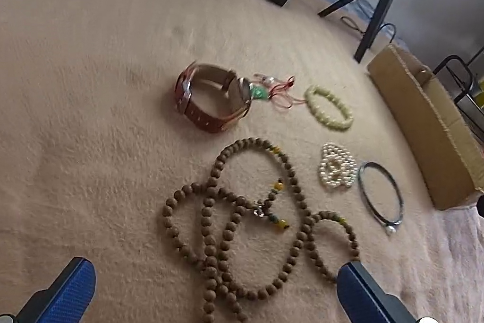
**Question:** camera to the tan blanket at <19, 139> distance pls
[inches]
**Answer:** Around 6.1 in.

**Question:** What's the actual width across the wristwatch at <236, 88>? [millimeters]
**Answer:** Probably around 57 mm.

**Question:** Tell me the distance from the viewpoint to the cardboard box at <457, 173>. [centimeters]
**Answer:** 25.1 cm.

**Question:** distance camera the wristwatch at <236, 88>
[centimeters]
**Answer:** Maybe 22.3 cm.

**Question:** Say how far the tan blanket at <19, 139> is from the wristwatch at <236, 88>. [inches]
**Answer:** Roughly 6.5 in in a straight line.

